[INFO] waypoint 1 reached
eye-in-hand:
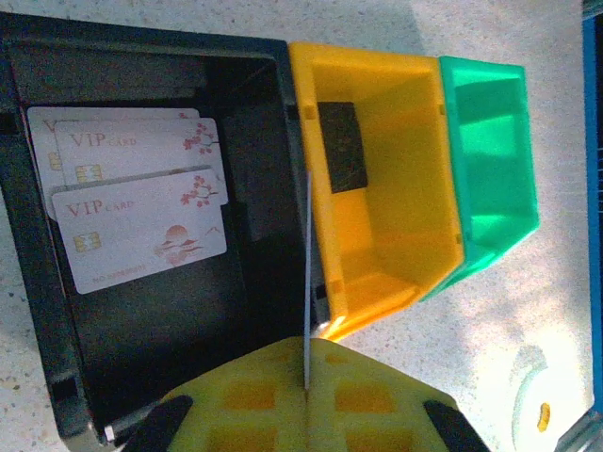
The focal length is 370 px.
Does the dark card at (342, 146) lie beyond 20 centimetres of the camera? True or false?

True.

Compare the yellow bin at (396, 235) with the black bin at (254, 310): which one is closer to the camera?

Weighing the yellow bin at (396, 235) against the black bin at (254, 310) for camera distance, the nearer is the black bin.

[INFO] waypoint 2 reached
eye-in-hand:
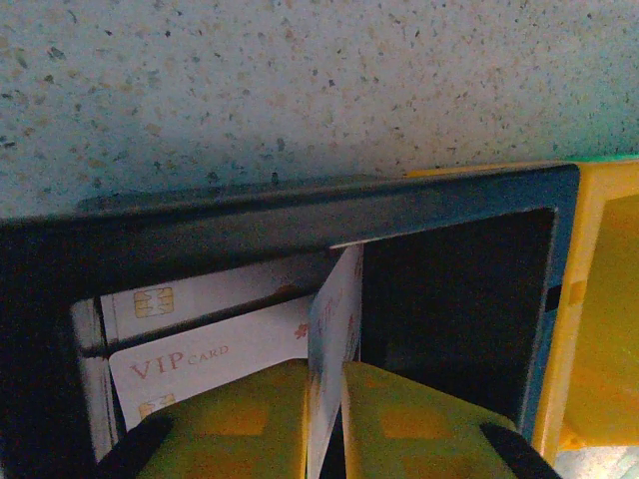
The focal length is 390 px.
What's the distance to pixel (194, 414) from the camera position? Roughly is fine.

Looking through the camera, pixel (194, 414) is about 7 centimetres away.

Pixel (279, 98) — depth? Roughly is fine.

The z-distance from the camera to pixel (279, 98) is 13 centimetres.

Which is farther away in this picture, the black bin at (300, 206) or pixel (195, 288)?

Seen from the camera, of the black bin at (300, 206) and pixel (195, 288) the further one is pixel (195, 288).

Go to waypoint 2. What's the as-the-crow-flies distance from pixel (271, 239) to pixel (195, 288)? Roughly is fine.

As the crow flies, pixel (271, 239) to pixel (195, 288) is 8 centimetres.

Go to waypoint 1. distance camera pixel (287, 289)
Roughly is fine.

Pixel (287, 289) appears at a camera distance of 20 centimetres.

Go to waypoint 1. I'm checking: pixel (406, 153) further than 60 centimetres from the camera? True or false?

False.

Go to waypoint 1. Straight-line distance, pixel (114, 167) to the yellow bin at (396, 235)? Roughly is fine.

A straight line from pixel (114, 167) to the yellow bin at (396, 235) would be 20 centimetres long.

